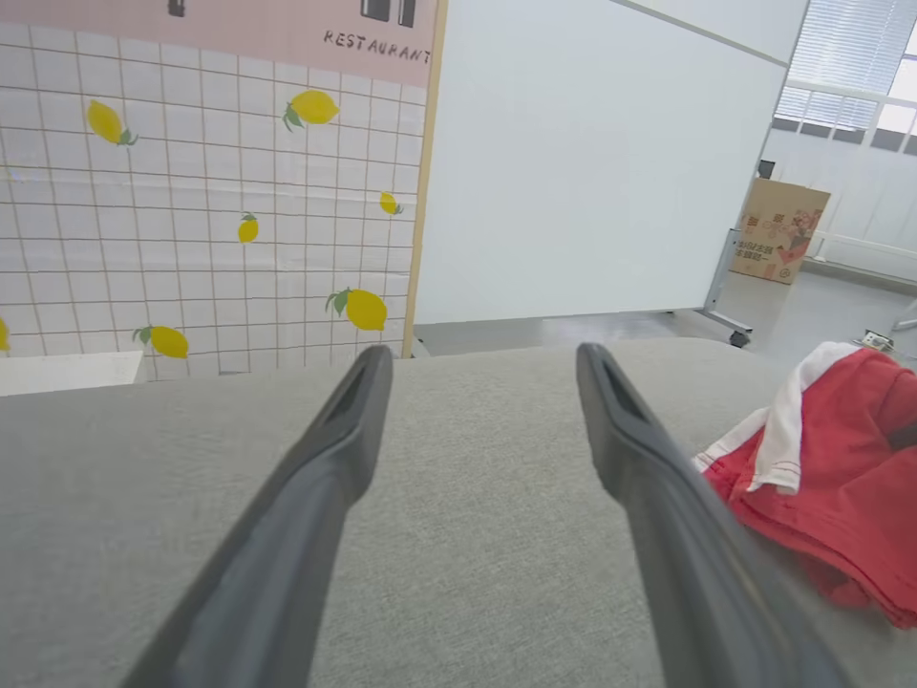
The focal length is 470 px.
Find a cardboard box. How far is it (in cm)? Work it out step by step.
Location: (786, 206)
Edge pixels: (767, 278), (790, 185)
Apparent span = √((790 − 767)² + (278 − 185)²) = 96 px
True span ≈ 48.9 cm
Depth = focal length × true span / apparent span = 470 × 48.9 / 96 = 239.4 cm
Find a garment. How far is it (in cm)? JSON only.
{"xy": [901, 519], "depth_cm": 24.5}
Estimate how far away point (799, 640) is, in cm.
5.1
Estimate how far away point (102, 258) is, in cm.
69.3
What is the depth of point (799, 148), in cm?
301.5
